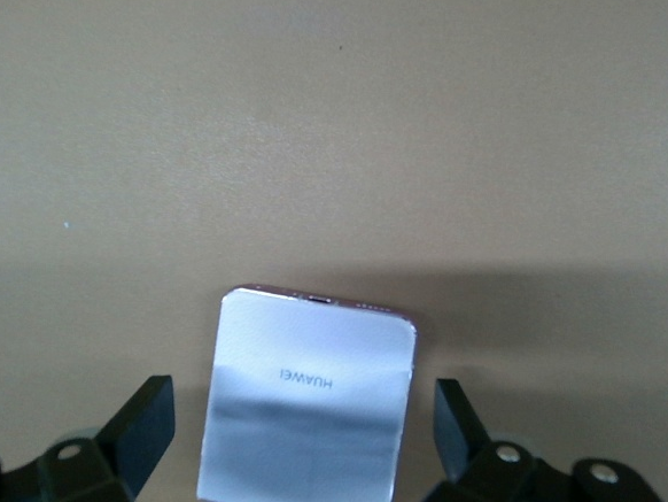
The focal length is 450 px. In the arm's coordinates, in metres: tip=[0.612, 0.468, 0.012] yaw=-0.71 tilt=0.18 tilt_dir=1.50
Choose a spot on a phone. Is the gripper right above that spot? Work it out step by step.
Phone: pixel (308, 393)
Spot straight below the gripper: (308, 389)
Error right in the image ≈ 0.000 m
Error up in the image ≈ -0.001 m
Image right, in the arm's axes = (cos(yaw), sin(yaw)) = (cos(-0.71), sin(-0.71)) = (0.758, -0.652)
Image up, in the arm's axes = (-sin(yaw), cos(yaw)) = (0.652, 0.758)
Move = error right × image right + error up × image up = 0.000 × (0.758, -0.652) + (-0.001) × (0.652, 0.758) = (-0.001, -0.001) m
New position = tip + move = (0.612, 0.468) + (-0.001, -0.001) = (0.611, 0.467) m
Length of the move = √((-0.001)² + (-0.001)²) = 0.001 m
Lined up (within 0.02 m)? 0.001 < 0.02, so yes
